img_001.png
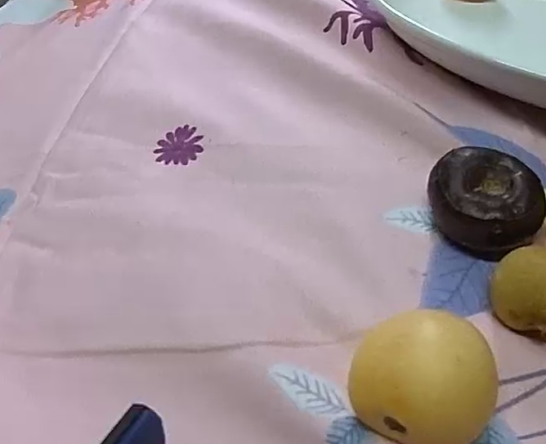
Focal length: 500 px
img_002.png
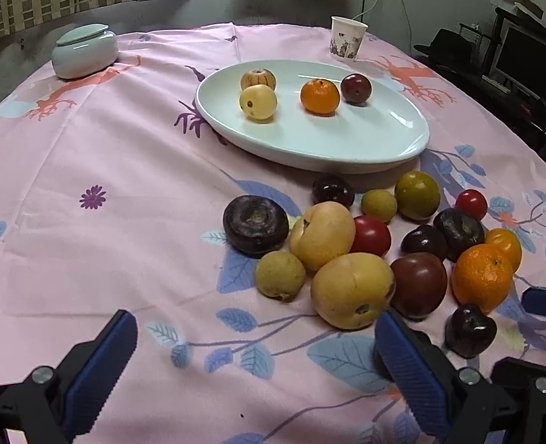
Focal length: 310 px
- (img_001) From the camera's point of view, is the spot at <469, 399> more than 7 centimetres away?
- yep
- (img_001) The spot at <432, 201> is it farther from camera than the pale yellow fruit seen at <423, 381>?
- yep
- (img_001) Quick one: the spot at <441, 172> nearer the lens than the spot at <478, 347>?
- nope
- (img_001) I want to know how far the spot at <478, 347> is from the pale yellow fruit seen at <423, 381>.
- 1.8 centimetres
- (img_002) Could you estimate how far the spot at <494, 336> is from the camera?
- 13.9 centimetres
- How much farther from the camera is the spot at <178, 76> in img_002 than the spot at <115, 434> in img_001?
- 31.3 centimetres
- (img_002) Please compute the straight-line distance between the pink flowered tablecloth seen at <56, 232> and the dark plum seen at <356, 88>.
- 35.7 centimetres
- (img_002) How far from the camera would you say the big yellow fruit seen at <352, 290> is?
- 14.0 centimetres
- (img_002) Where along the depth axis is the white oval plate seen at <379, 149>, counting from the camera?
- 29.3 centimetres
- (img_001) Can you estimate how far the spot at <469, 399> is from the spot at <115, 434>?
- 8.1 centimetres
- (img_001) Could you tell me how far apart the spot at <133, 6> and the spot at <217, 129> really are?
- 22.2 centimetres
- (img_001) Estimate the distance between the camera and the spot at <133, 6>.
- 38.6 centimetres
